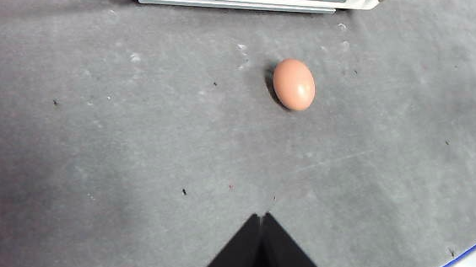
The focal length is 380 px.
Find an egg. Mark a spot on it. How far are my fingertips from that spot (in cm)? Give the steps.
Where the fingertips would meet: at (265, 223), depth ≈ 12.3 cm
Egg: at (294, 85), depth ≈ 40.1 cm
Ahead = object depth - fingertip depth = 40.1 - 12.3 = 27.8 cm
Right of the fingertips ≈ 3.3 cm
Down from the fingertips ≈ -7.8 cm
Distance = sqrt(ahead^2 + right^2 + down^2) = sqrt(27.8^2 + 3.3^2 + (-7.8)^2) = 29.1 cm
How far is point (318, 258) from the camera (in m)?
0.357
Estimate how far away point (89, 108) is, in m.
0.318
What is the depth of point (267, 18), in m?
0.481
